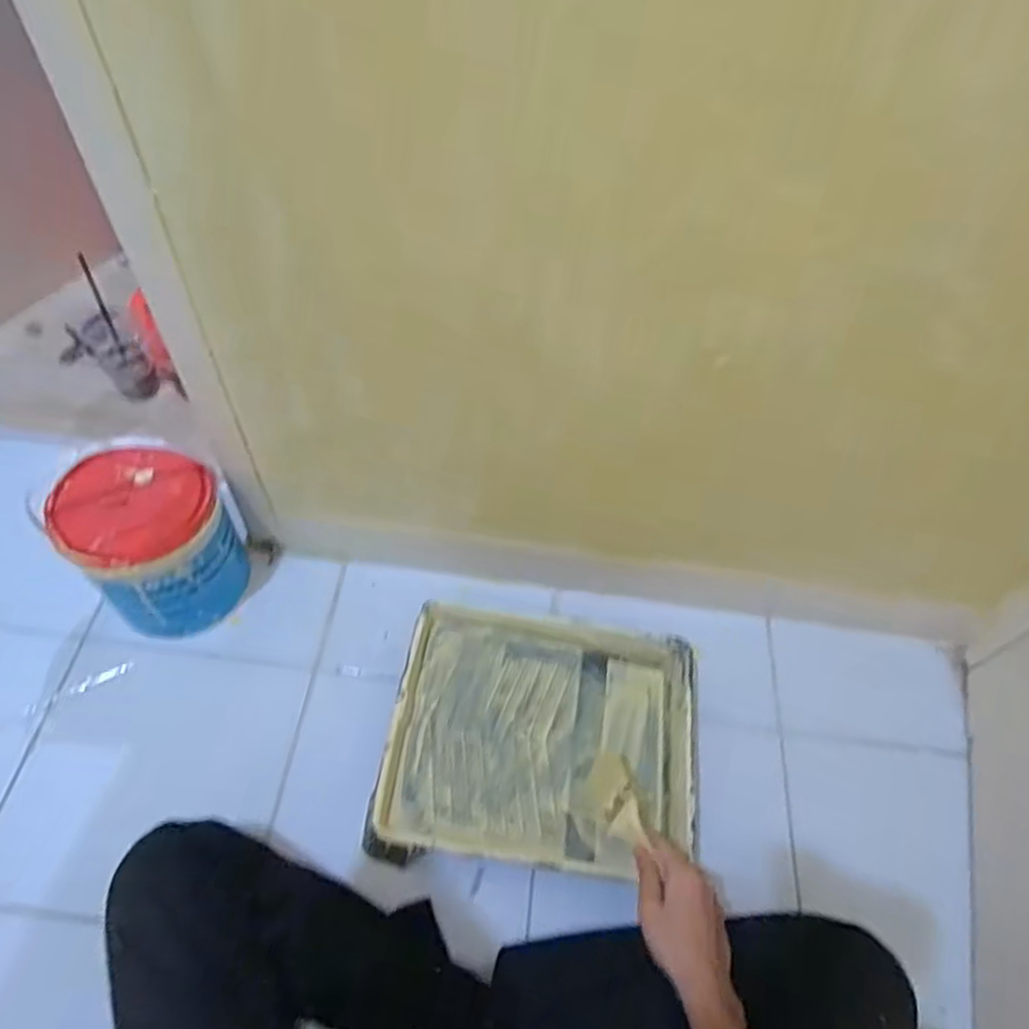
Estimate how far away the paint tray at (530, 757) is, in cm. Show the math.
Edges: (384, 746), (697, 744)
Real span ≈ 37.0 cm
Span in the image = sqrt((697 - 384)^2 + (746 - 744)^2) = 313 px
Focal length ≈ 700 px
Depth = focal length * real span / span in the image = 700 * 37.0 / 313 = 82.7 cm
